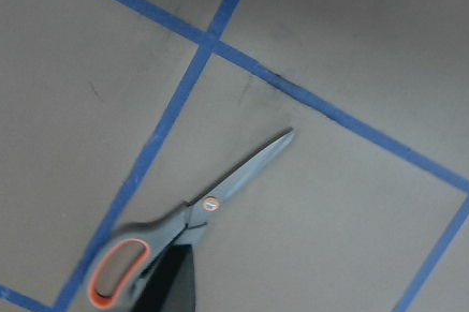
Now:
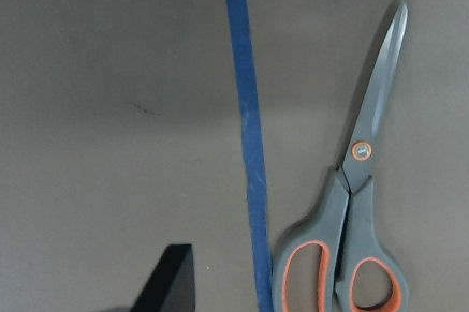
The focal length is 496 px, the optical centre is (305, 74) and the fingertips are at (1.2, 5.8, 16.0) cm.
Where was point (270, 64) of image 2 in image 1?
[191, 115]
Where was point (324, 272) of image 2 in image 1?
[136, 266]
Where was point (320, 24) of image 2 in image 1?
[237, 111]
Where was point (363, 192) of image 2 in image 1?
[195, 230]
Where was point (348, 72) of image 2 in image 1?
[235, 150]
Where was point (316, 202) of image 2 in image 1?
[162, 218]
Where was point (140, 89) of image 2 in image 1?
[102, 79]
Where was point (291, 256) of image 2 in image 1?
[122, 242]
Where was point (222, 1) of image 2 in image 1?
[188, 61]
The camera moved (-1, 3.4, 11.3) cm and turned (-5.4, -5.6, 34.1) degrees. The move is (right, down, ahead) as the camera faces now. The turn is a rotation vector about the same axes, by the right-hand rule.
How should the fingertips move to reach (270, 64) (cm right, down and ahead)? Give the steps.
In image 1: (191, 115)
Lens distortion: small
With the camera's turn undone = (191, 115) rotated by (5.4, 5.6, -34.1) degrees = (267, 112)
Disparity in y = 112 - 64 = 48 px
Pixels from centre = 112 - 74 = 38 px
Depth = (focal length * move down - pixels from centre * move ahead) / disparity = (496 * 3.4 - 38 * 11.3) / 48 = (1686.4 - 429.4) / 48 = 1257 / 48 = 26.2 cm
Right of the camera = (x - centre x) * depth / focal length = (270 - 305) * 26.2 / 496 = -1.8 cm
Down from the camera = (y - centre y) * depth / focal length = (64 - 74) * 26.2 / 496 = -0.5 cm
Offset = (right, down, depth) - fingertips = (-1.8, -0.5, 26.2) - (1.2, 5.8, 16.0) = (-3.0, -6.3, 10.2) cm
If I closed now, would that point be between the fingertips? no
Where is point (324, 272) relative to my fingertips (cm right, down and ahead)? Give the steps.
In image 1: (136, 266)
Lens distortion: small
With the camera's turn undone = (136, 266) rotated by (5.4, 5.6, -34.1) degrees = (306, 258)
Disparity in x = 306 - 324 = -18 px
Pixels from centre = 306 - 305 = 1 px
Depth = (focal length * move right - pixels from centre * move ahead) / disparity = (496 * (-1) - 1 * 11.3) / (-18) = (-496 - 11.3) / (-18) = -507.3 / (-18) = 28.2 cm
Right of the camera = (x - centre x) * depth / focal length = (324 - 305) * 28.2 / 496 = 1.1 cm
Down from the camera = (y - centre y) * depth / focal length = (272 - 74) * 28.2 / 496 = 11.3 cm
Offset = (right, down, depth) - fingertips = (1.1, 11.3, 28.2) - (1.2, 5.8, 16.0) = (-0.1, 5.5, 12.2) cm
If I closed now, would that point be between the fingertips? no
